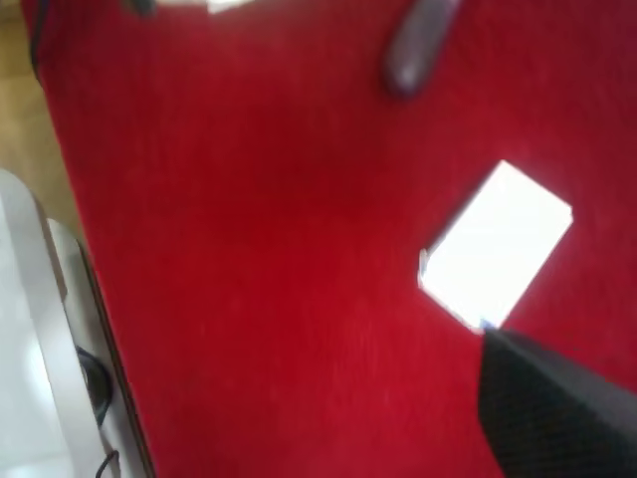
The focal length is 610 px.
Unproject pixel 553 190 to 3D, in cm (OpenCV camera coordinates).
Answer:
(17.8, -4.7, 47.8)

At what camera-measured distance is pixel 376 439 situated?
426 millimetres

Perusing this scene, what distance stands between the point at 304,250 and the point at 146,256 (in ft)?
0.378

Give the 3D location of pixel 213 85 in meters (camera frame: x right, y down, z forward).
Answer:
(-0.088, -0.132, 0.486)

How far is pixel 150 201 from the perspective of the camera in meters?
0.459

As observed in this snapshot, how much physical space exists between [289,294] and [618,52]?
34.2 cm

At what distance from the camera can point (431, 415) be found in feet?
1.417

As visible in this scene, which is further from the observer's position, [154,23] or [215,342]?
[154,23]

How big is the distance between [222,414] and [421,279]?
0.173 meters

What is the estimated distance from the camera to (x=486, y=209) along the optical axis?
0.471 m

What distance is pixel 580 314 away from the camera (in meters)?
0.456

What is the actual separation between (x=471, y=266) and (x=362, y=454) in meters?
0.158

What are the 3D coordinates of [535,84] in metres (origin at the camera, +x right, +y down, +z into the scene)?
(0.172, -0.136, 0.500)

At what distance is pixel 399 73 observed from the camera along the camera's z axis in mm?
482

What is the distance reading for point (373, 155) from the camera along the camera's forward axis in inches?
18.82

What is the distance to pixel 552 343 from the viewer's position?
449 millimetres

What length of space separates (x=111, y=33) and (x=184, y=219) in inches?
6.57

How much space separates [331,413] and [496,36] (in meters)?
0.332

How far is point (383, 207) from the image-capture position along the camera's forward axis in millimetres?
468
